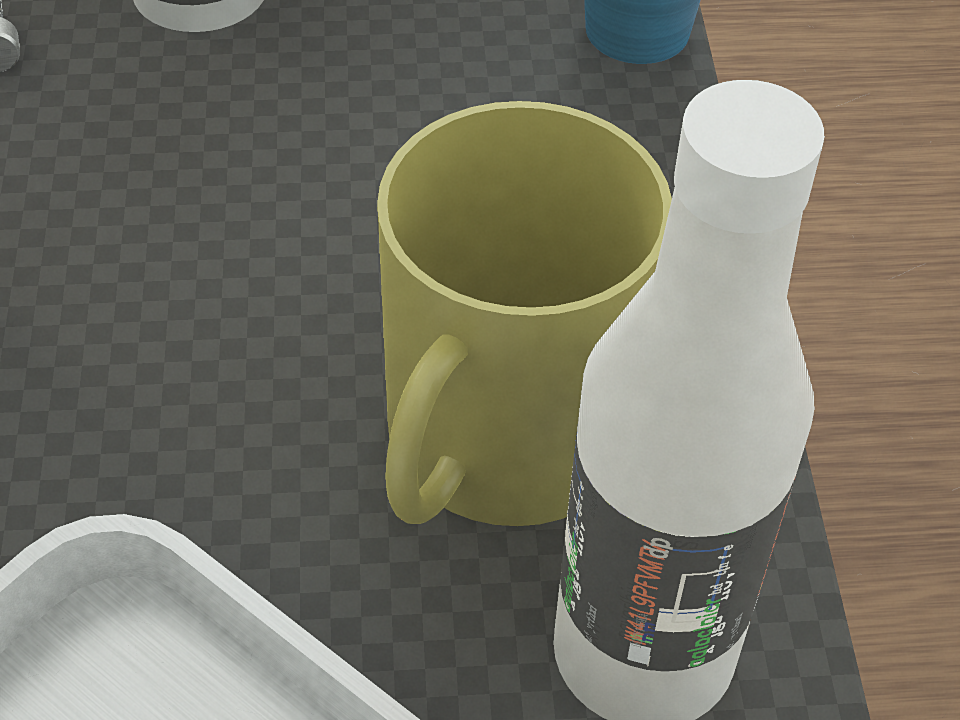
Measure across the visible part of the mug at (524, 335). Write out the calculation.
Physical span ≈ 14.4 cm
Edge pixels: (524, 101), (524, 525)
Apparent span = 525 − 101 = 424 px
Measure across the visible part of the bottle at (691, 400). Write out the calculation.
Physical span ≈ 5.8 cm
Edge pixels: (582, 388), (812, 415)
Apparent span = √((812 − 582)² + (415 − 388)²) = 232 px
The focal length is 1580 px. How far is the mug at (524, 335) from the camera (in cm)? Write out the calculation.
Depth = focal length × physical span / apparent span = 1580 × 14.4 / 424 = 53.7 cm
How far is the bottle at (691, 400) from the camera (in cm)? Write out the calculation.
Depth = focal length × physical span / apparent span = 1580 × 5.8 / 232 = 39.5 cm
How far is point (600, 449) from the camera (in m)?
0.40
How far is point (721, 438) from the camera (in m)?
0.38
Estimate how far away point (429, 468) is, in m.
0.54
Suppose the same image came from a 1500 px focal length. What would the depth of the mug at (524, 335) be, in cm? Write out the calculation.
Depth = focal length × physical span / apparent span = 1500 × 14.4 / 424 = 50.9 cm
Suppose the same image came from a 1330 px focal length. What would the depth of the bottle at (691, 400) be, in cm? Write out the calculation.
Depth = focal length × physical span / apparent span = 1330 × 5.8 / 232 = 33.2 cm
